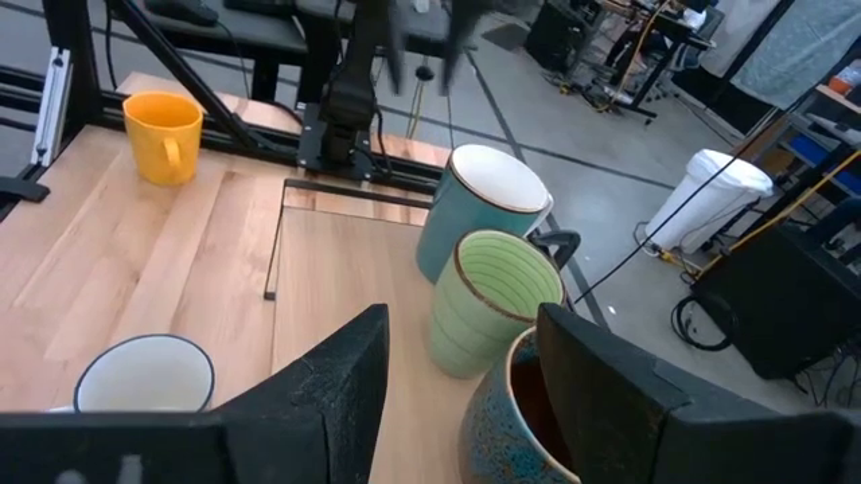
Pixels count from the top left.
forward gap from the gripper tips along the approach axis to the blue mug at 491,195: 25 centimeters.
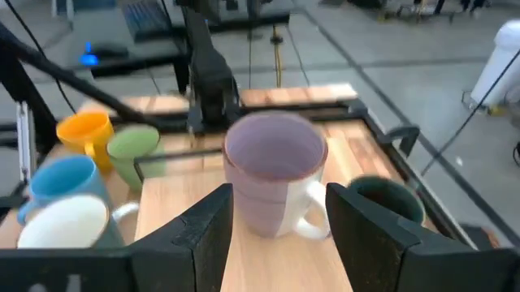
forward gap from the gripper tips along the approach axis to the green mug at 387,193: 23 centimeters.
